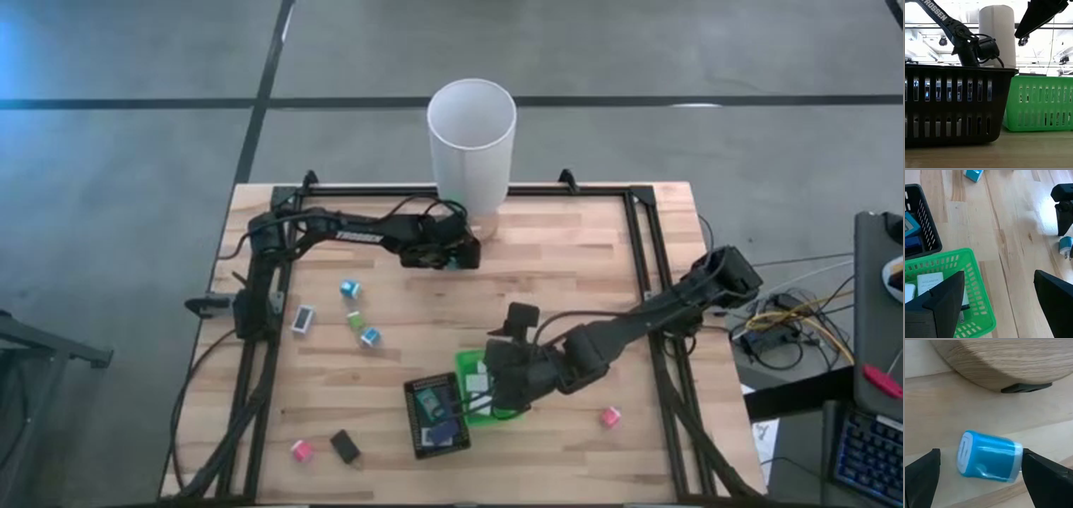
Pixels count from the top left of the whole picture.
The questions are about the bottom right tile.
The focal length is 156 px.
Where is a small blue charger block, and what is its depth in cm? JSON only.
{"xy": [989, 462], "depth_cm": 8.8}
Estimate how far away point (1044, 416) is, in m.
0.128
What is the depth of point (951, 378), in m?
0.105
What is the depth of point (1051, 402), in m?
0.129
